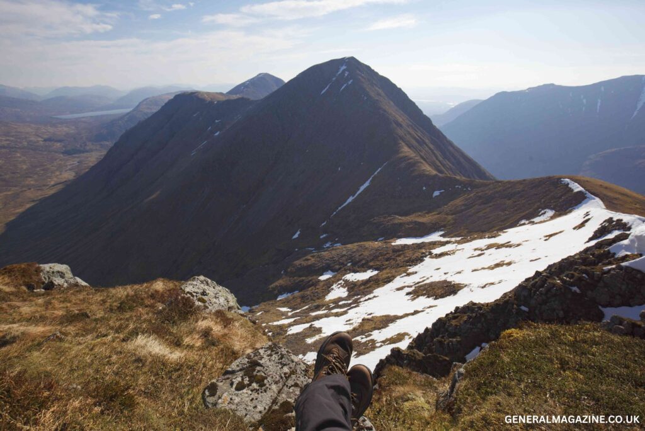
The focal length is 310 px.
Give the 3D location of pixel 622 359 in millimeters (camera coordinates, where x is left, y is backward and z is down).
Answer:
(-6771, -6969, 3254)

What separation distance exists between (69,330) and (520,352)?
581 inches

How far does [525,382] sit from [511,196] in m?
71.7

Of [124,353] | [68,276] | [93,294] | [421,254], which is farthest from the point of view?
[421,254]

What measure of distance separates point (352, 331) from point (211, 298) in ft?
63.3

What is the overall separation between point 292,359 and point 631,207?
59173mm

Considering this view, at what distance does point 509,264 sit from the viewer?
1292 inches

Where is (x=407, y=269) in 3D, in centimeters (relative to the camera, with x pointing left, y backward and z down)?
(-1376, -4969, 868)

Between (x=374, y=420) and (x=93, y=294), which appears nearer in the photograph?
(x=374, y=420)

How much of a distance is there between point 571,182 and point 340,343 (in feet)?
234

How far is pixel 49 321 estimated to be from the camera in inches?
491

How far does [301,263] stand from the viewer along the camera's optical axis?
75.2m

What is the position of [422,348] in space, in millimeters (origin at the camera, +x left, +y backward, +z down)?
(-6518, -20000, 8603)

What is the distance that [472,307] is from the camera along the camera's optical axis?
63.7 feet

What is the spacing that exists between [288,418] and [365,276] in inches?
1958

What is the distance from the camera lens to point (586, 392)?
6.17 m

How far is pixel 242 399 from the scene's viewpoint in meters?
7.77

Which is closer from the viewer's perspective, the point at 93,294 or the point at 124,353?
the point at 124,353

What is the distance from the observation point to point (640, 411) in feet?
18.3

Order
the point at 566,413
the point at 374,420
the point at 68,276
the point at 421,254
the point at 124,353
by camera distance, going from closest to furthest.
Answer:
the point at 566,413
the point at 374,420
the point at 124,353
the point at 68,276
the point at 421,254

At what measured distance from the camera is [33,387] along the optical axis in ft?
19.3

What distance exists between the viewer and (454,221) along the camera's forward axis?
68.1 metres

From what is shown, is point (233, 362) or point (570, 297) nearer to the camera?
point (233, 362)
